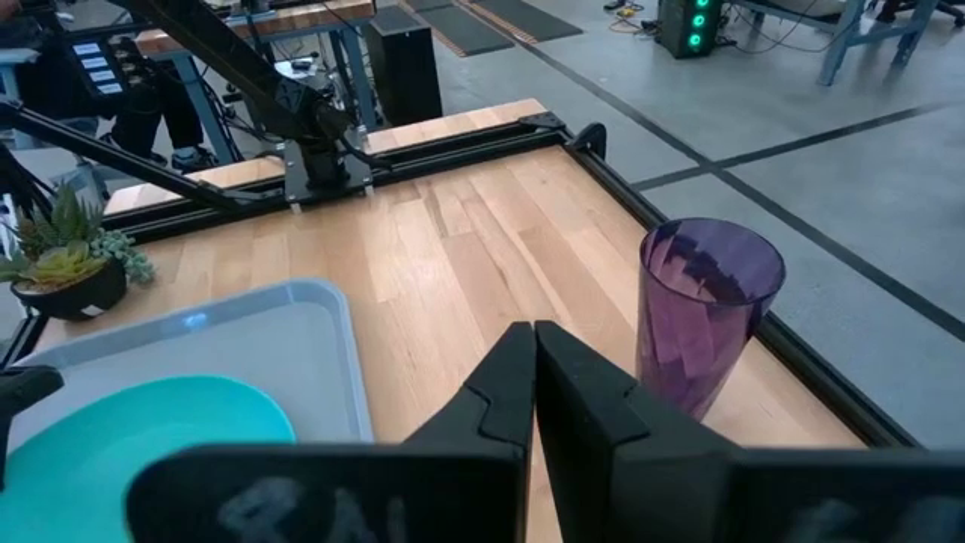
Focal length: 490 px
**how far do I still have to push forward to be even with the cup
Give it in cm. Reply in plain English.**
17.8 cm more.

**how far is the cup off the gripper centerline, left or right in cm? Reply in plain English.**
Should be 12.9 cm right.

